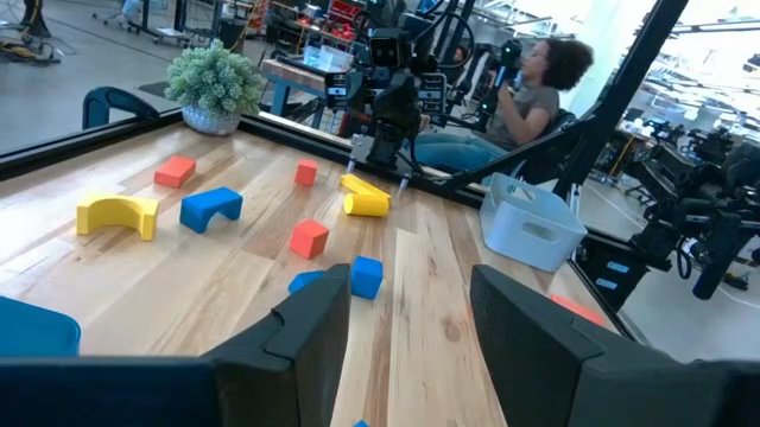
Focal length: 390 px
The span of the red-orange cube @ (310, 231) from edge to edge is 3.8 centimeters.
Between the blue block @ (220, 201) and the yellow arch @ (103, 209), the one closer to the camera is the yellow arch.
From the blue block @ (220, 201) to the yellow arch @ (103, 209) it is 10.5 centimeters.
